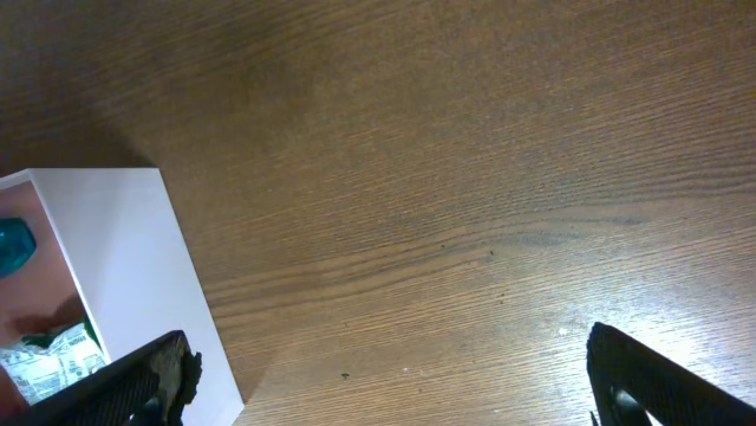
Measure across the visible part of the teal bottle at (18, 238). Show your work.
Real size ≈ 3.6 cm
Opposite edges: (18, 219), (18, 268)
Apparent size = 268 − 219 = 49 px
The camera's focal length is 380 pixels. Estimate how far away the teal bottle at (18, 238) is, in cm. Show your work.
Distance from the camera = focal length × real size / apparent size = 380 × 3.6 / 49 = 27.9 cm
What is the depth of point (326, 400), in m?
0.281
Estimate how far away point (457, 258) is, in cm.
25.7
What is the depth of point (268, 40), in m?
0.255
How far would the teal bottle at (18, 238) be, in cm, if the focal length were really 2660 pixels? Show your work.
Distance from the camera = focal length × real size / apparent size = 2660 × 3.6 / 49 = 195.4 cm
